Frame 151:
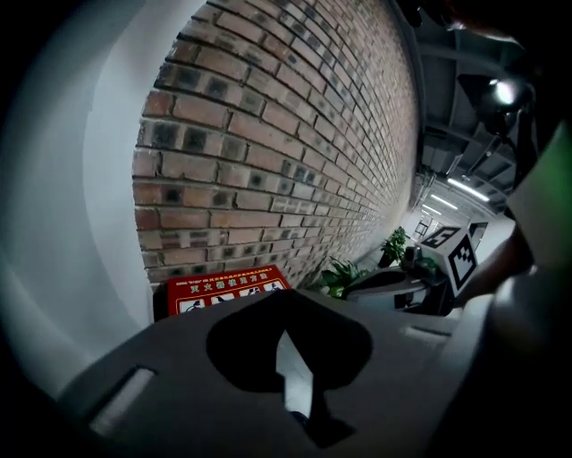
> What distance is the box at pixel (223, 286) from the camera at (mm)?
Approximately 350 mm.
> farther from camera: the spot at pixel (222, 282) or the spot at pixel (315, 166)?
The spot at pixel (315, 166), by depth.
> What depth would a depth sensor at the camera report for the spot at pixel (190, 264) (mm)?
345 mm from the camera.
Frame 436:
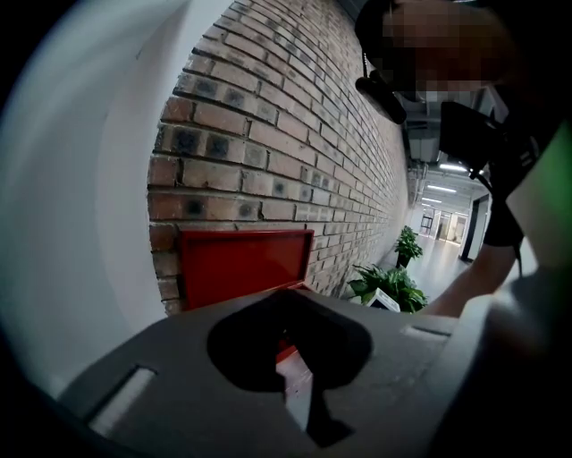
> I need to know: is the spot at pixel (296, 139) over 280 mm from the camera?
yes
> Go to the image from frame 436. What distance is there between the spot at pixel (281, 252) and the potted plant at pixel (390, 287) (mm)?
That's roughly 697 mm.
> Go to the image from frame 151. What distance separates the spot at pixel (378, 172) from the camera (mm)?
I'd say 897 mm.
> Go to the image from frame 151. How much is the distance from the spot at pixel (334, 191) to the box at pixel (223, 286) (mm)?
Straight line: 606 mm.
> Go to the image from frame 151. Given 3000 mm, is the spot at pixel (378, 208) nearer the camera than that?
yes
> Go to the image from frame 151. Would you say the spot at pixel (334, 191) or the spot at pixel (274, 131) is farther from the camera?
That's the spot at pixel (334, 191).
